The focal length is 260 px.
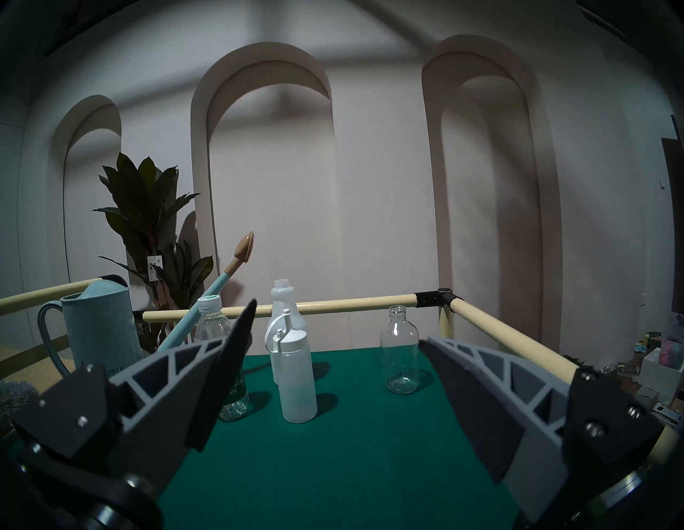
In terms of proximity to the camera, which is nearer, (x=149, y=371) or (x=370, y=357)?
(x=149, y=371)

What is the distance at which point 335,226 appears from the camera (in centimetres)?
156.0

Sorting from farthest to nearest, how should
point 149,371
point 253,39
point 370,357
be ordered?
point 253,39 → point 370,357 → point 149,371

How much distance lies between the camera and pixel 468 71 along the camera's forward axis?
1.48 meters

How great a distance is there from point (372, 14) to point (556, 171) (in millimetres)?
1417

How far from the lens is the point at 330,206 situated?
1551 mm

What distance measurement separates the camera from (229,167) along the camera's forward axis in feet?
5.07

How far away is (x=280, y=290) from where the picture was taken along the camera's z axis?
1.450 feet

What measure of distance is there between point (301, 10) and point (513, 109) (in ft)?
4.77

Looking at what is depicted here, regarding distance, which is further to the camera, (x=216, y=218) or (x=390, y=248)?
(x=216, y=218)

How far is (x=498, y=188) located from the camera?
60.46 inches

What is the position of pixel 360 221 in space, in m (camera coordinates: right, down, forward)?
(0.116, -0.229, 1.377)

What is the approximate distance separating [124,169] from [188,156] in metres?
0.38

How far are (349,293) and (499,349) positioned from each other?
1.09 m

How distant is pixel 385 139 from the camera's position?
1.34 metres

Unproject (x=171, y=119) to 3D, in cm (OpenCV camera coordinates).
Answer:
(-94.6, -82.9, 132.4)

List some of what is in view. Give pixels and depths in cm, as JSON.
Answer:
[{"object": "bottles", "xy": [294, 374], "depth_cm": 34.4}]

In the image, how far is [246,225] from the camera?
157.3 centimetres
